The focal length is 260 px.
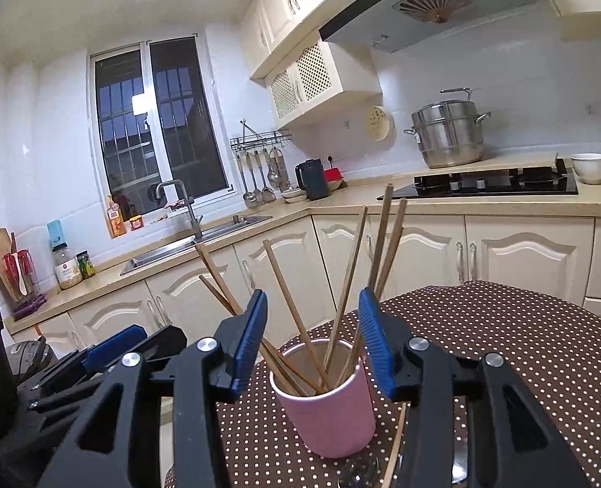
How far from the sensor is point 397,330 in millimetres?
87

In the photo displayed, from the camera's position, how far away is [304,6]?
906mm

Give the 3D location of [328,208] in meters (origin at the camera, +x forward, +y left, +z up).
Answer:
(1.158, -0.127, 0.160)

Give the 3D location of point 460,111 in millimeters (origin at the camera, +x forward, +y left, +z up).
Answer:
(704, -557, 460)

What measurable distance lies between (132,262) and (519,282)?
160.5 cm

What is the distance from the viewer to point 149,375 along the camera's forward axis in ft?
0.226

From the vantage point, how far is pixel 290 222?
4.130 feet

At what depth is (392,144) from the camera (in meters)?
1.371

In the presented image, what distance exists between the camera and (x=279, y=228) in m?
1.231

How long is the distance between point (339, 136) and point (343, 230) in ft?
2.943

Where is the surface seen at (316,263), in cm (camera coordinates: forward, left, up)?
(134.9, -8.1, -10.2)

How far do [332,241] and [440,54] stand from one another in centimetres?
109.0

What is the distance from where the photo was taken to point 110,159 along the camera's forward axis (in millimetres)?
1293

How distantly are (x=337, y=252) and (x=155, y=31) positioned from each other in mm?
2034

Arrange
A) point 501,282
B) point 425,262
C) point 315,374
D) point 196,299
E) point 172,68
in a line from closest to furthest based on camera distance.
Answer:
1. point 315,374
2. point 501,282
3. point 425,262
4. point 196,299
5. point 172,68

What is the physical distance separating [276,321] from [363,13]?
141.1 centimetres

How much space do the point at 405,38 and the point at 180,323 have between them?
1699mm

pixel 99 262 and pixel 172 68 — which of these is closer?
pixel 99 262

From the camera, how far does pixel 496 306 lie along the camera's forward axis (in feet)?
1.055

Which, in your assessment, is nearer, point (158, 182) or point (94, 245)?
point (94, 245)

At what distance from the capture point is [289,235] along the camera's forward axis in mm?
1259

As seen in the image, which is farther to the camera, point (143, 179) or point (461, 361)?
point (143, 179)

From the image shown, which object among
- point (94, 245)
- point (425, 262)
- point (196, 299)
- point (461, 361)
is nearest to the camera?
point (461, 361)
